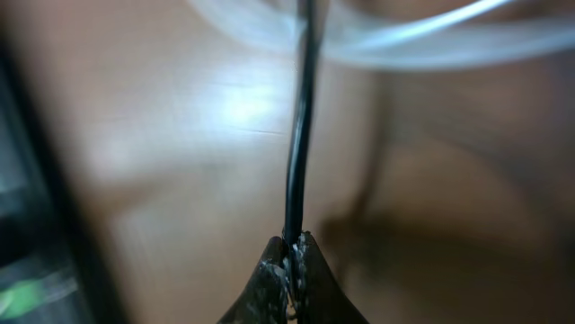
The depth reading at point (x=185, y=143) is 122 millimeters.
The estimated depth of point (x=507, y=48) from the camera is 79 millimeters.
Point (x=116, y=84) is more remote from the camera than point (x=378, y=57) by 38 millimeters.
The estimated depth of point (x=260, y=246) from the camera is 120 millimeters.
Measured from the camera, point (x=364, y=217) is 103 millimeters away.
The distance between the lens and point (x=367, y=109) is 94 millimeters.
